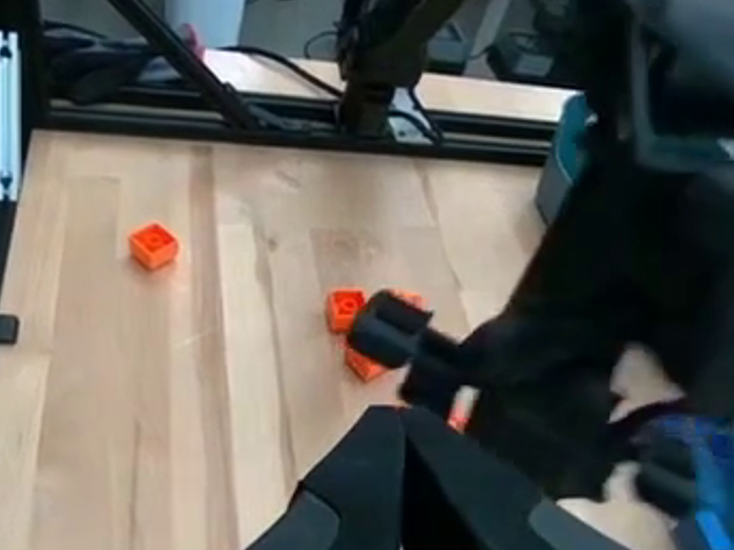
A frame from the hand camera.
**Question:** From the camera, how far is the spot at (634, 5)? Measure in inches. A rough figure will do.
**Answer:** 11 in

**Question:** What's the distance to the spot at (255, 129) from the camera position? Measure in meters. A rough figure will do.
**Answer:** 0.76 m

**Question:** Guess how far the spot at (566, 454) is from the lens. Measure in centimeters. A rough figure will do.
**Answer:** 28 cm

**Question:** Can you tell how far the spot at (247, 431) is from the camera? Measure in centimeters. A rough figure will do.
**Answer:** 53 cm

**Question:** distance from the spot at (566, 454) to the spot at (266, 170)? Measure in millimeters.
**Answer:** 538 mm

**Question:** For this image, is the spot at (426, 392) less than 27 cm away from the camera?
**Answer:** no

